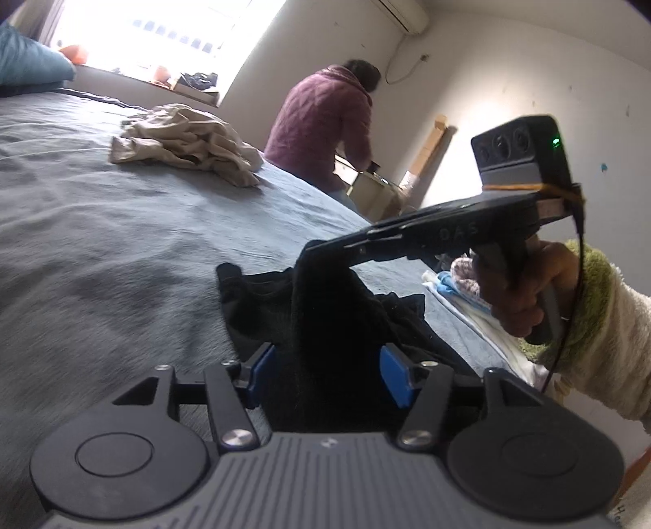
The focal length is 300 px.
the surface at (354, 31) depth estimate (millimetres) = 1930
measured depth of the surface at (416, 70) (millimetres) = 2115
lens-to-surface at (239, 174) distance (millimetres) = 612
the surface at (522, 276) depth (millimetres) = 171
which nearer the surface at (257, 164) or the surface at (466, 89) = surface at (257, 164)
